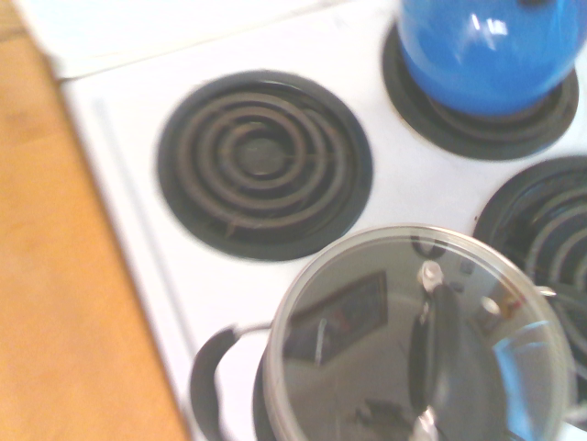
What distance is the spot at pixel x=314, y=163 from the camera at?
Roughly 46.4 centimeters.
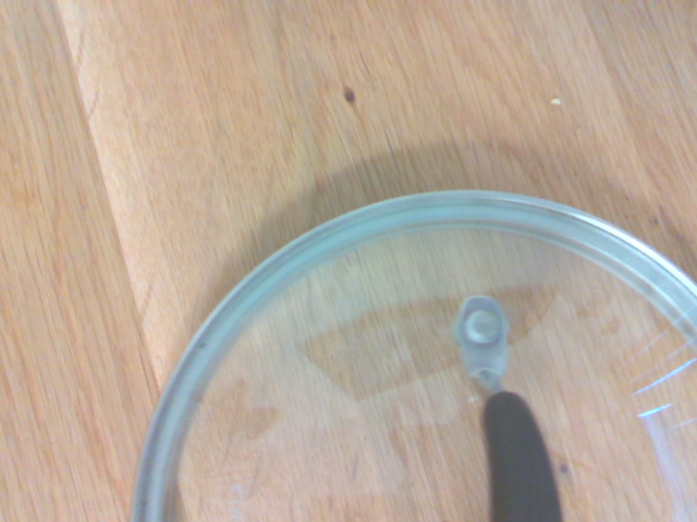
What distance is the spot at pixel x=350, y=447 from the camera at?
Roughly 18.3 centimeters.
